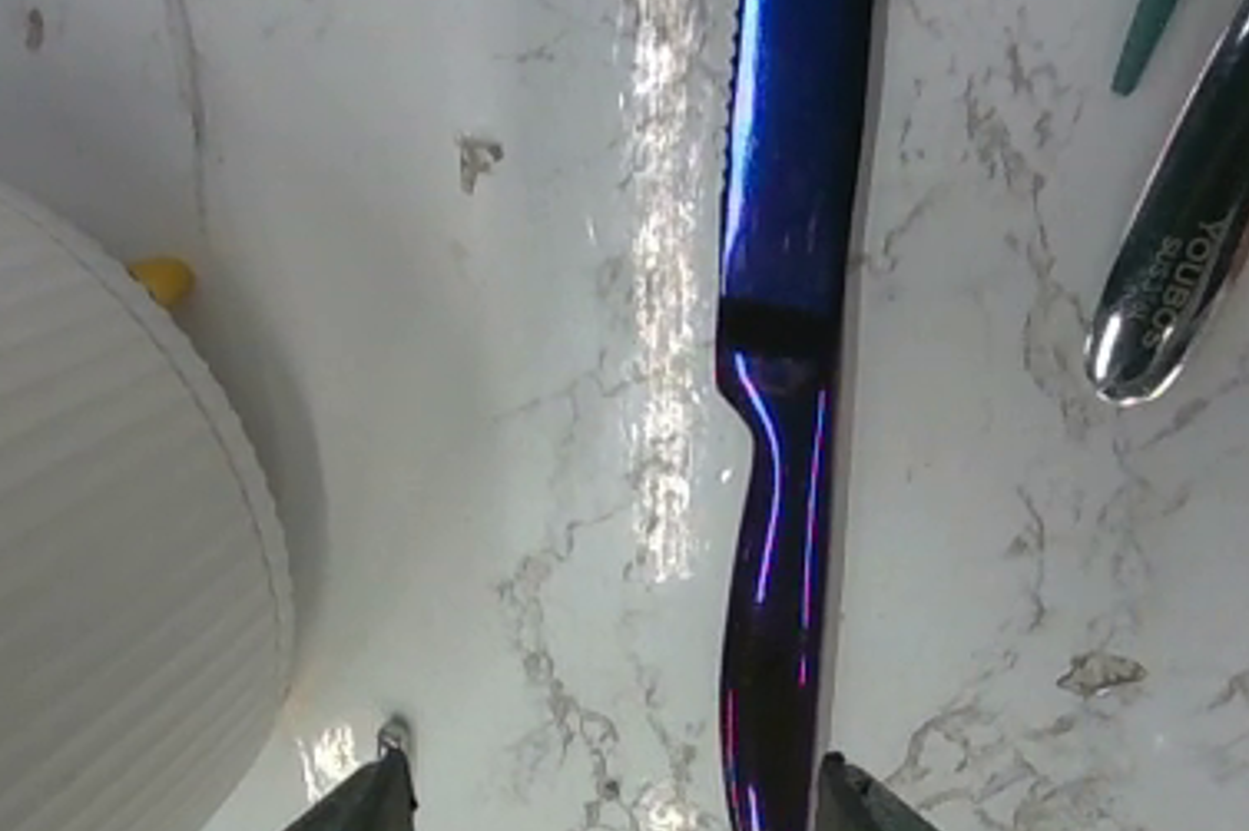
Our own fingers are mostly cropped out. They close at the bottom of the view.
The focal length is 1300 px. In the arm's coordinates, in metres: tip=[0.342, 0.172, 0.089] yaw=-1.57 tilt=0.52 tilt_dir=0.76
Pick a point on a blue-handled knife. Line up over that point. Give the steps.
Blue-handled knife: pixel (806, 14)
Spot straight below the gripper: (783, 532)
Error right in the picture ≈ 0.000 m
Error up in the picture ≈ 0.077 m
Picture right, in the arm's axes = (cos(yaw), sin(yaw)) = (cos(-1.57), sin(-1.57)) = (0.001, -1.000)
Picture up, in the arm's axes = (-sin(yaw), cos(yaw)) = (1.000, 0.001)
Move = error right · picture right + error up · picture up = 0.000 · (0.001, -1.000) + 0.077 · (1.000, 0.001) = (0.077, 0.000) m
Target = tip + move = (0.342, 0.172) + (0.077, 0.000) = (0.419, 0.172) m
Distance to move = √(0.077² + 0.000²) = 0.077 m
Lined up to begin with (within 0.02 m)? 0.077 ≥ 0.02, so no
